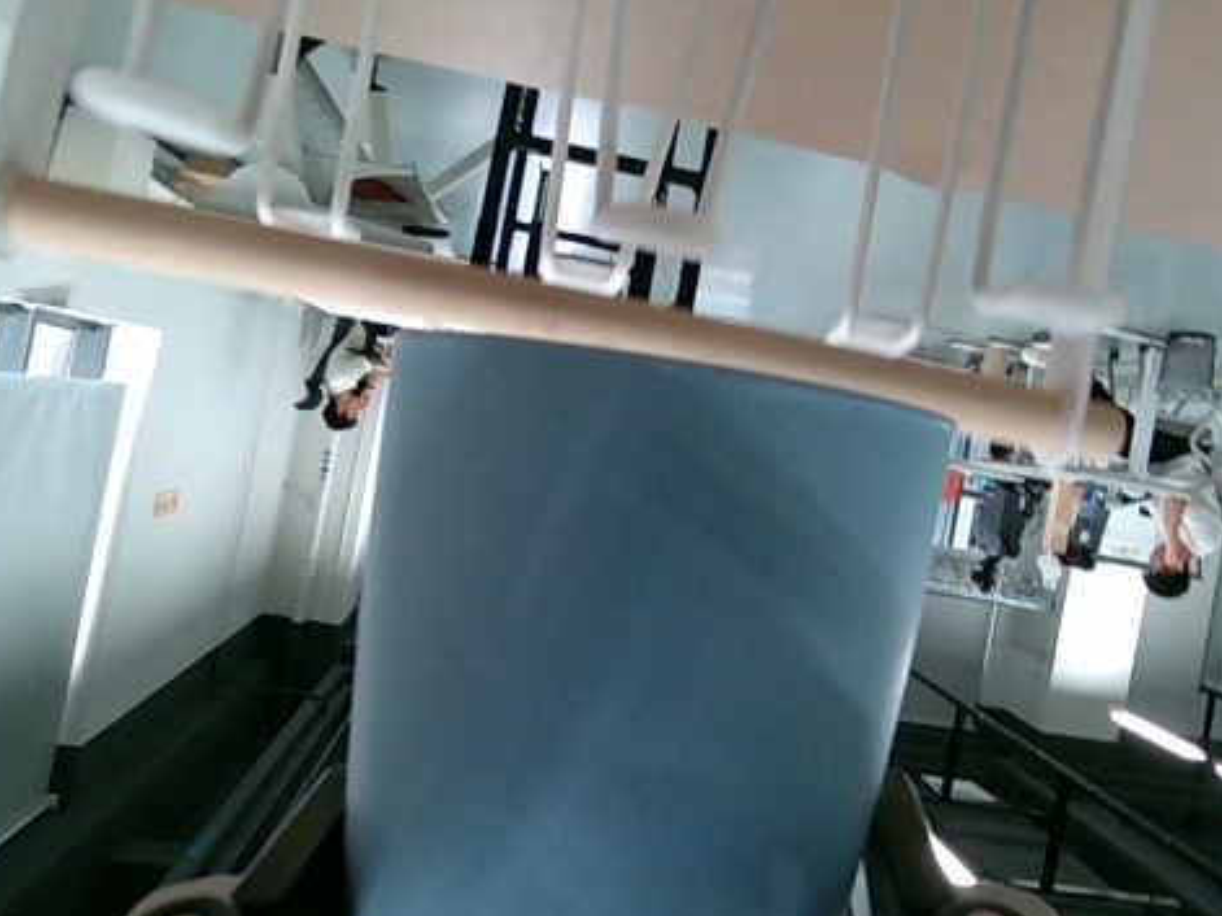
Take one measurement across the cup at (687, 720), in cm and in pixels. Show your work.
True size ≈ 6.3 cm
Opposite edges: (357, 674), (889, 749)
Size in the image = √((889 − 357)² + (749 − 674)²) = 537 px
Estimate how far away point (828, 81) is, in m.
0.496
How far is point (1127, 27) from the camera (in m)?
0.211
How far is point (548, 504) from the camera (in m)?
0.099
